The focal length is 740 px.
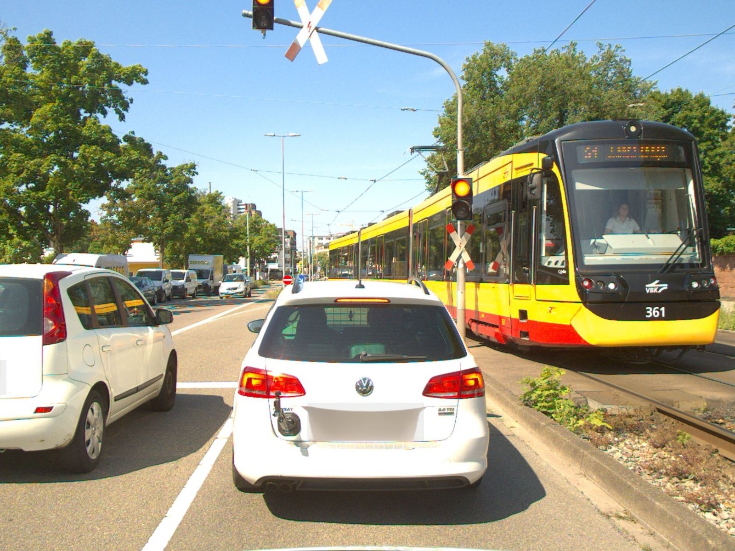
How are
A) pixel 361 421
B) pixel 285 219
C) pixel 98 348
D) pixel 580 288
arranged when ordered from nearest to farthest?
pixel 361 421 < pixel 98 348 < pixel 580 288 < pixel 285 219

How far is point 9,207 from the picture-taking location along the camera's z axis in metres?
33.8

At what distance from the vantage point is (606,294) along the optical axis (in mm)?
11055

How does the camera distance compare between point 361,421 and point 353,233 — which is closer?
point 361,421

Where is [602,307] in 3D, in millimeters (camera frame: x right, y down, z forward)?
(3228, 423, 10271)

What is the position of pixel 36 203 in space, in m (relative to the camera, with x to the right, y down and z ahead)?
(-14.51, -3.02, 32.15)

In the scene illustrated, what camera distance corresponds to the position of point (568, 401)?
7591 millimetres

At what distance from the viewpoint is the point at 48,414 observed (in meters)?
5.19

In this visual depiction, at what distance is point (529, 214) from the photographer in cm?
1325

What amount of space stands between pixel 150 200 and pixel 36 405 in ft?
171

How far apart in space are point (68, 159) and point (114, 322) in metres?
32.5

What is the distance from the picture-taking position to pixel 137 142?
116ft

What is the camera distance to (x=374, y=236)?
29.5 metres

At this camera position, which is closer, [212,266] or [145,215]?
[145,215]

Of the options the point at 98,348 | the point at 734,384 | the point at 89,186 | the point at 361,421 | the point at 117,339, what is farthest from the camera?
the point at 89,186

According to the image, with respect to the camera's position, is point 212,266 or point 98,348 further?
point 212,266

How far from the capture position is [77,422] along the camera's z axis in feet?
17.2

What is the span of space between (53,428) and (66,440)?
13cm

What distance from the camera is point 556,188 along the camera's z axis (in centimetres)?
1176

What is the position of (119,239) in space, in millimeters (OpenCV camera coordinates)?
(-14667, -2024, 43521)

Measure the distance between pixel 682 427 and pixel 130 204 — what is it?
4215 cm

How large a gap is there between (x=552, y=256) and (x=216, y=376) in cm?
537

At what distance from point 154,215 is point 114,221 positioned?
31.6 ft
